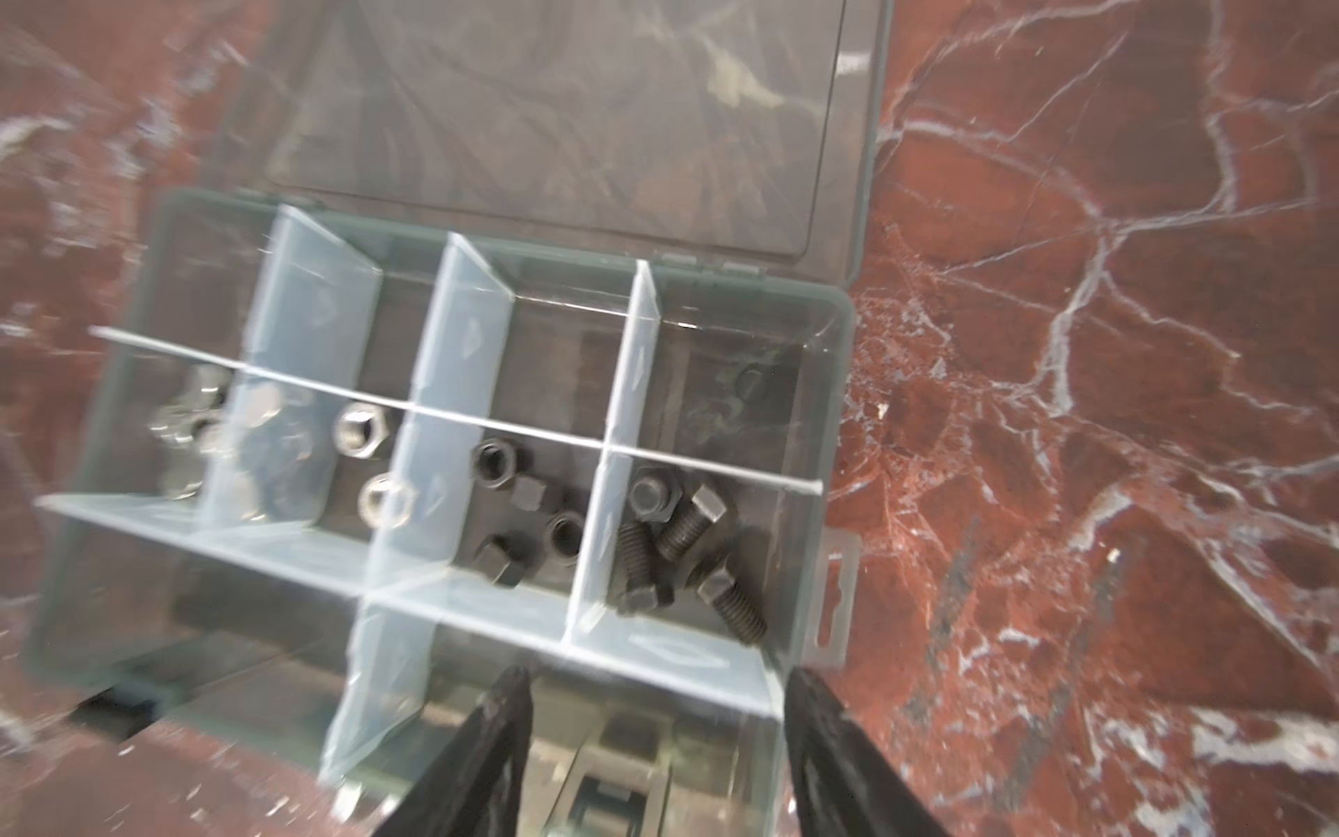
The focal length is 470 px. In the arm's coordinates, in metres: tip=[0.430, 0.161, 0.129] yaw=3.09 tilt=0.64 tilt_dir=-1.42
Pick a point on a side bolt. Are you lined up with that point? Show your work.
Side bolt: at (699, 513)
Going straight down, the gripper lands at: (686, 589)
Offset right in the image ≈ 0.006 m
Offset up in the image ≈ 0.031 m
Image right, in the arm's axes = (cos(yaw), sin(yaw)) = (cos(3.09), sin(3.09)) = (-0.999, 0.052)
Image up, in the arm's axes = (-sin(yaw), cos(yaw)) = (-0.052, -0.999)
Move = offset right × image right + offset up × image up = 0.006 × (-0.999, 0.052) + 0.031 × (-0.052, -0.999) = (-0.008, -0.031) m
Goal = tip + move = (0.430, 0.161) + (-0.008, -0.031) = (0.422, 0.130) m
Distance to move = √((-0.008)² + (-0.031)²) = 0.032 m
Lined up (within 0.02 m)? 0.032 ≥ 0.02, so no
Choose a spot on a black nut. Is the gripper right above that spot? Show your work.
Black nut: at (495, 562)
Going straight down, the gripper lands at: (686, 589)
Offset right in the image ≈ -0.079 m
Offset up in the image ≈ 0.012 m
Image right, in the arm's axes = (cos(yaw), sin(yaw)) = (cos(3.09), sin(3.09)) = (-0.999, 0.052)
Image up, in the arm's axes = (-sin(yaw), cos(yaw)) = (-0.052, -0.999)
Move = offset right × image right + offset up × image up = -0.079 × (-0.999, 0.052) + 0.012 × (-0.052, -0.999) = (0.078, -0.016) m
Goal = tip + move = (0.430, 0.161) + (0.078, -0.016) = (0.508, 0.145) m
Distance to move = √(0.078² + (-0.016)²) = 0.080 m
Lined up (within 0.02 m)? 0.080 ≥ 0.02, so no
